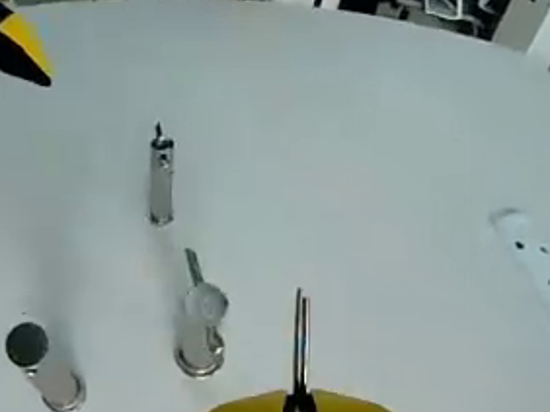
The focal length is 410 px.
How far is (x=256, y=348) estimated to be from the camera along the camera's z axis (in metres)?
0.225

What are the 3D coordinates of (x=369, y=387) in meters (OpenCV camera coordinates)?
(0.056, 0.106, 0.222)

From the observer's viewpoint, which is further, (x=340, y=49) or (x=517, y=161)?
(x=340, y=49)

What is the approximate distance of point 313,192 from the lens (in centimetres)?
32.2

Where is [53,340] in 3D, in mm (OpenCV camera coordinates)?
(-123, 75, 197)

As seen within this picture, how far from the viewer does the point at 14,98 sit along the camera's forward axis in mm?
320

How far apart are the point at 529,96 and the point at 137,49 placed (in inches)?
24.96

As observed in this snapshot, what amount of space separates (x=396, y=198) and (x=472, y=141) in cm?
17.7

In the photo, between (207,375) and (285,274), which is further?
(285,274)

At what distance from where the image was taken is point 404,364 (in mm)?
237

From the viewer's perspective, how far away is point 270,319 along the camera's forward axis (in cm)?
24.0

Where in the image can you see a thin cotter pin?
[301, 329]

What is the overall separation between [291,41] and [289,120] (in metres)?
0.176

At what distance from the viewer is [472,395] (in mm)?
229

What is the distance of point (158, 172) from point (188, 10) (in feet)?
1.204

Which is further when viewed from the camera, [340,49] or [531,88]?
[531,88]

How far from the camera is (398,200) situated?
1.108ft

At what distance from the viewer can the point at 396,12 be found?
2.335 metres
